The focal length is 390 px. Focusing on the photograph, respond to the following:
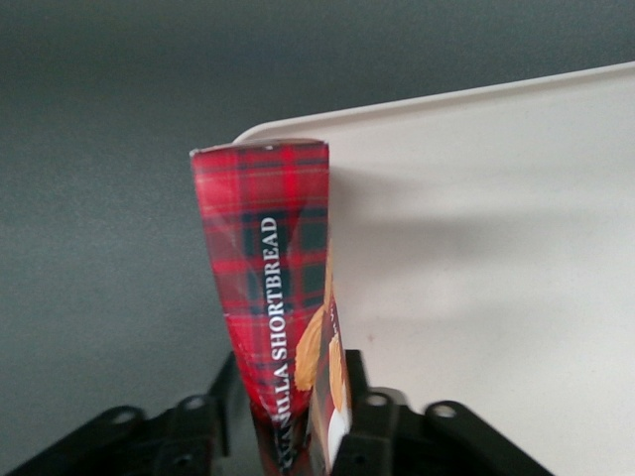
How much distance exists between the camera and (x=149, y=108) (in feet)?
0.681

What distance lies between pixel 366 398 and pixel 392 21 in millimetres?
200

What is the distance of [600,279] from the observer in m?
0.235

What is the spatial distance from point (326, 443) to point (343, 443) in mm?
45

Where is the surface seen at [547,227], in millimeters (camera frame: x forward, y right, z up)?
(230, 136, 9)

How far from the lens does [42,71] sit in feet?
0.662

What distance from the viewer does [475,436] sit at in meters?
0.096

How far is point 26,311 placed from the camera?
8.24 inches

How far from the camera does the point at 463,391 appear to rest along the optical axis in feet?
0.760

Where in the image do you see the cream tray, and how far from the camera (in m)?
(497, 248), 0.228 m

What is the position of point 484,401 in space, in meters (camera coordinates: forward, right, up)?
(0.233, 0.100, -0.096)

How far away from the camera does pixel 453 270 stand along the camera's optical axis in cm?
22.6

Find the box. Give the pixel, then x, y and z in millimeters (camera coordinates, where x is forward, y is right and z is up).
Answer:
(268, 267), at (106, -14, -7)

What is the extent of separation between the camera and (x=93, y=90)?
205 millimetres

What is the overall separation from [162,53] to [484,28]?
0.181 metres

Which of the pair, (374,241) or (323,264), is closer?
(323,264)

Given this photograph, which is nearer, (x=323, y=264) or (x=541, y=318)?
(x=323, y=264)

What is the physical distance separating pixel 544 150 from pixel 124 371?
10.80 inches

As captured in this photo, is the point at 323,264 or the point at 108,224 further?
the point at 108,224
